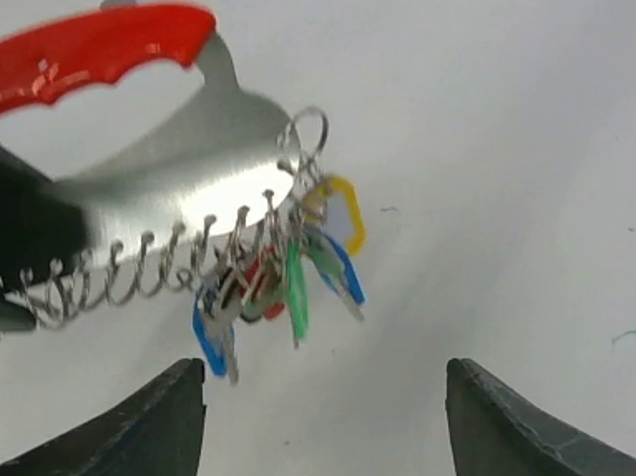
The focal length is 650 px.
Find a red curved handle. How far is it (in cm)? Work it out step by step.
Pixel: (47, 62)
Edges: (60, 20), (79, 88)
Size in the image = sqrt((79 - 60)^2 + (88 - 20)^2) = 71 px
Physical size ≈ 2.2 cm
Distance = focal length * physical size / size in the image = 650 * 2.2 / 71 = 20.1 cm
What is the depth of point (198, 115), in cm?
20.0
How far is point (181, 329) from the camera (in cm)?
34.4
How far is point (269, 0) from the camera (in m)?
0.443
